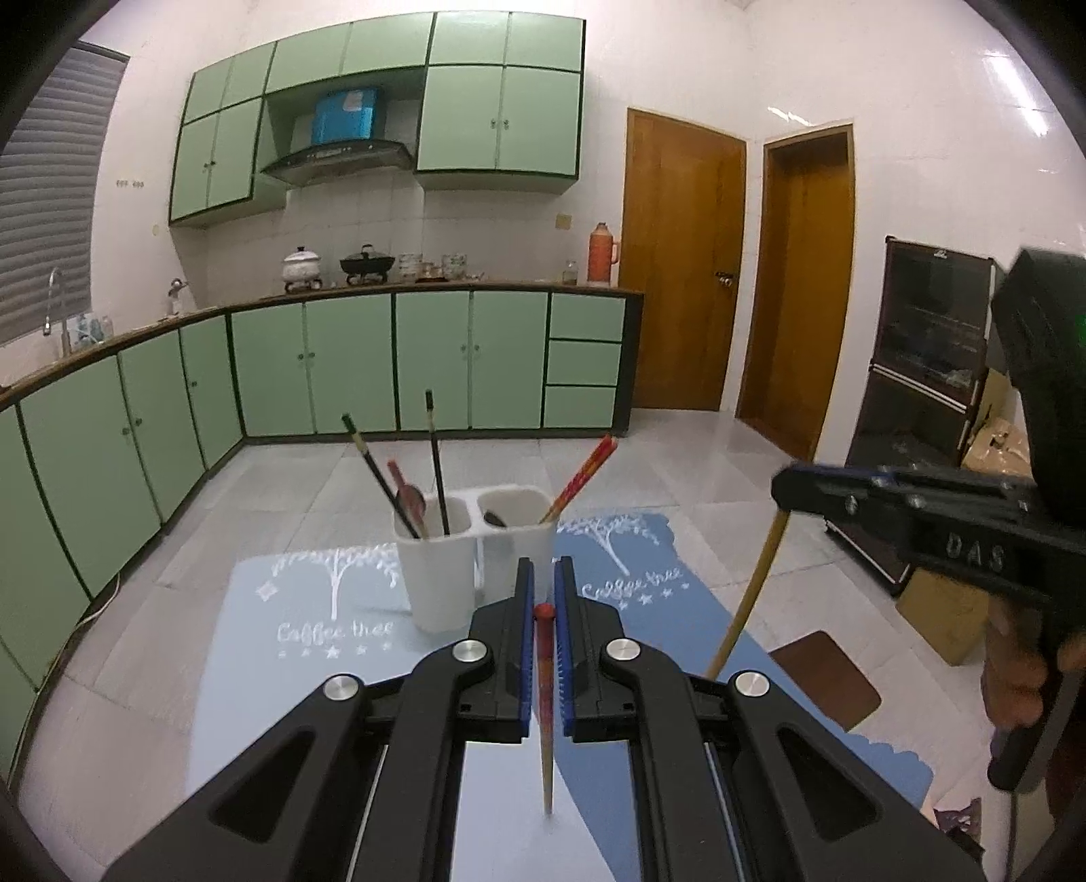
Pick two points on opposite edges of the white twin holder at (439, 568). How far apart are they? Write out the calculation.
Actual size: about 14.0 cm
Opposite edges: (401, 570), (553, 543)
Size in the image = sqrt((553 - 401)^2 + (570 - 543)^2) = 154 px
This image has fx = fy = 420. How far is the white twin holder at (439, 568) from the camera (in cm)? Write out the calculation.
Distance = focal length * actual size / size in the image = 420 * 14.0 / 154 = 38.2 cm
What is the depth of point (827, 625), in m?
0.998
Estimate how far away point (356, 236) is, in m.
1.986
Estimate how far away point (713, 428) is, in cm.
249.0
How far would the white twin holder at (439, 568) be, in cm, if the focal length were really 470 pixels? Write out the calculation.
Distance = focal length * actual size / size in the image = 470 * 14.0 / 154 = 42.7 cm
